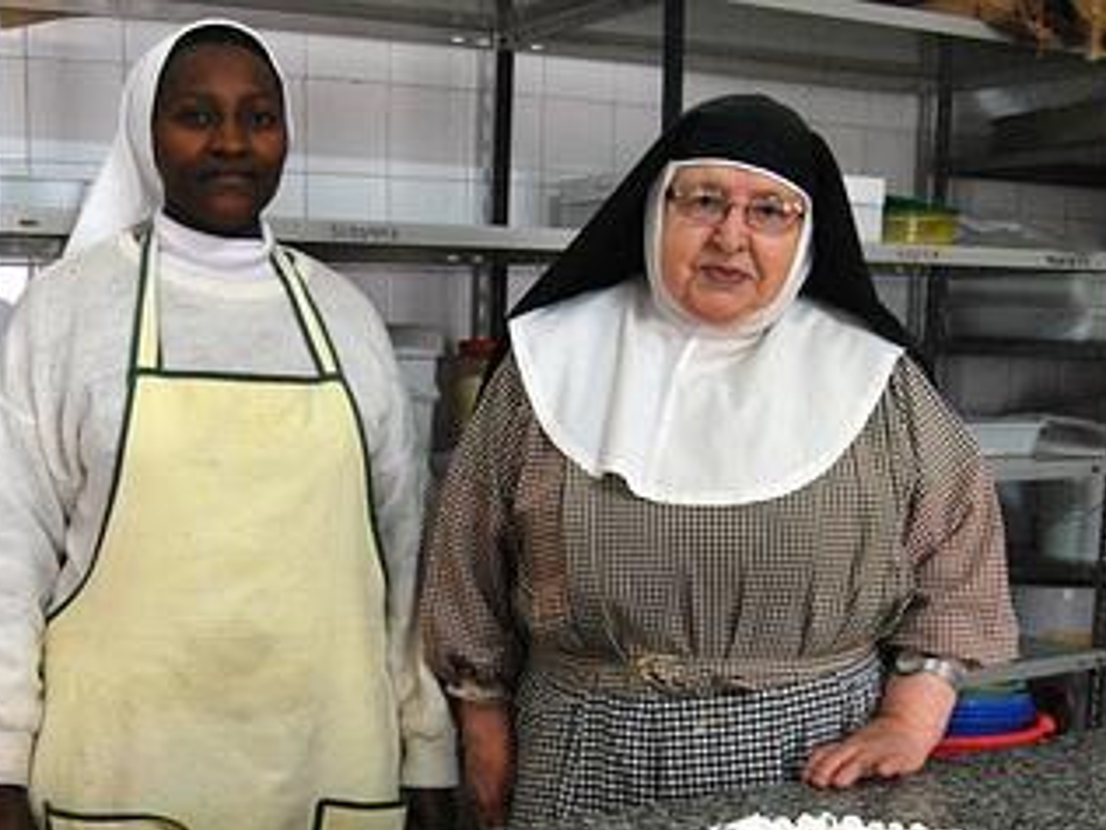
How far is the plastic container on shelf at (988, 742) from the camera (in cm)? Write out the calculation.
Opposite edges: (933, 755), (1058, 723)
Actual size: about 21.5 cm
Size in pixels = sqrt((1058 - 933)^2 + (755 - 723)^2) = 129 px
Focal length: about 1720 px
Distance from the camera = focal length * actual size / size in pixels = 1720 * 21.5 / 129 = 286.7 cm
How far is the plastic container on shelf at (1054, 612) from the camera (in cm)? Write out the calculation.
Opposite edges: (1014, 608), (1095, 608)
Actual size: about 16.8 cm
Size in pixels = 1095 - 1014 = 81 px
Distance from the camera = focal length * actual size / size in pixels = 1720 * 16.8 / 81 = 356.7 cm
